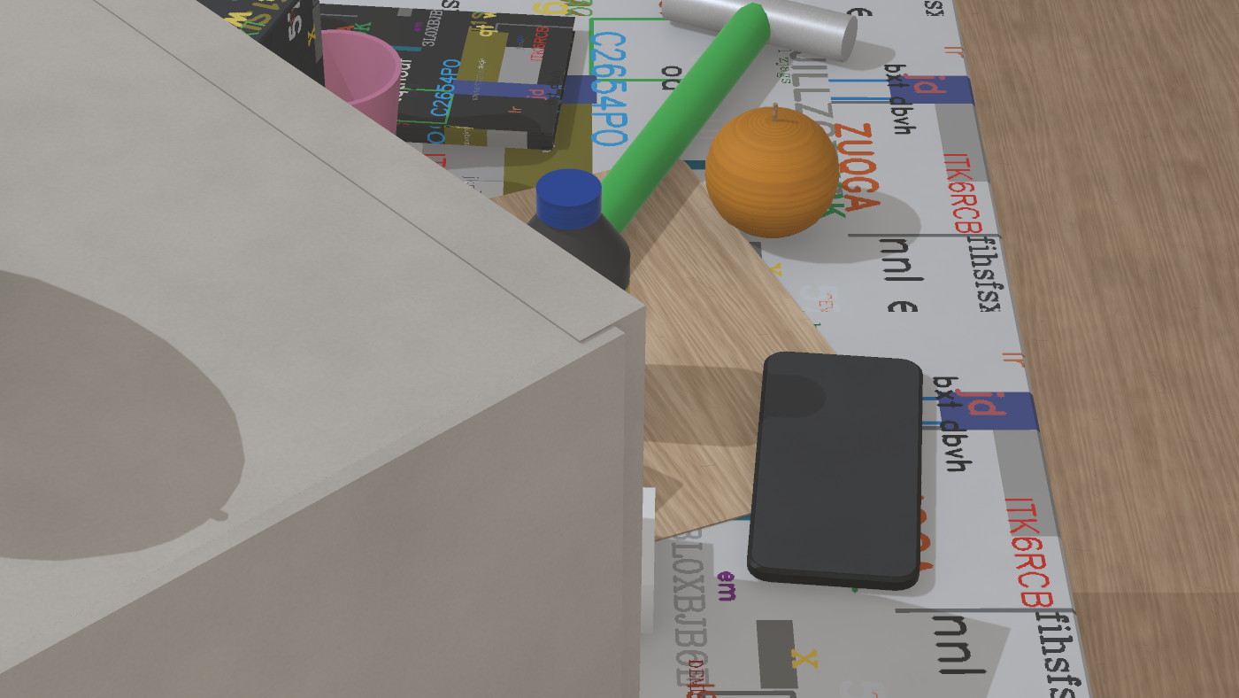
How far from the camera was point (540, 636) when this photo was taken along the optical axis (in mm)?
585

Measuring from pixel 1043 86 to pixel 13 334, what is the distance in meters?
2.353

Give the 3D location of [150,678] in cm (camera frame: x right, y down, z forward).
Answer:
(-8.4, 5.9, 50.7)

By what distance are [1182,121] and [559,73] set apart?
1350mm

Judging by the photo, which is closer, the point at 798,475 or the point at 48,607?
the point at 48,607

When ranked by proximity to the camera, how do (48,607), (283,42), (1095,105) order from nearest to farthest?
1. (48,607)
2. (283,42)
3. (1095,105)

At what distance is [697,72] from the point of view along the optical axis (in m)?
1.539

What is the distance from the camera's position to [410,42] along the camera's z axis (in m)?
1.590

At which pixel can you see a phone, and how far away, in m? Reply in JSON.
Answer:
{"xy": [838, 472], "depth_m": 1.302}

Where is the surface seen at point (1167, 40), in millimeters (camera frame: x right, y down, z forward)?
(565, -318, 2897)

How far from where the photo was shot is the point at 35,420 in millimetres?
532

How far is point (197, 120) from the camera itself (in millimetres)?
613

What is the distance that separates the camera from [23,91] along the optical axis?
0.621 m

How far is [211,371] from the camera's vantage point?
54.4 centimetres

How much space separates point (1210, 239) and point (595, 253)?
1454mm

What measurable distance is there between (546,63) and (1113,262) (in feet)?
3.729

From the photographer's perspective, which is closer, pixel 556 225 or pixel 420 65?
pixel 556 225

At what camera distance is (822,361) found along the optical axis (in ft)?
4.484
